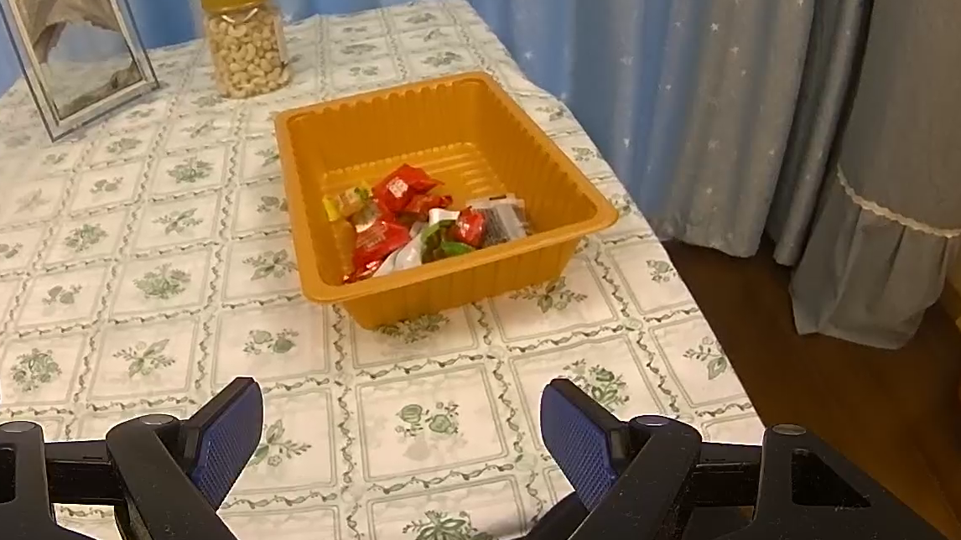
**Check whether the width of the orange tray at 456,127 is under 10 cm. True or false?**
false

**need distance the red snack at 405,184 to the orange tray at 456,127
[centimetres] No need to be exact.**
12 cm

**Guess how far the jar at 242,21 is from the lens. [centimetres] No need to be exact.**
72 cm

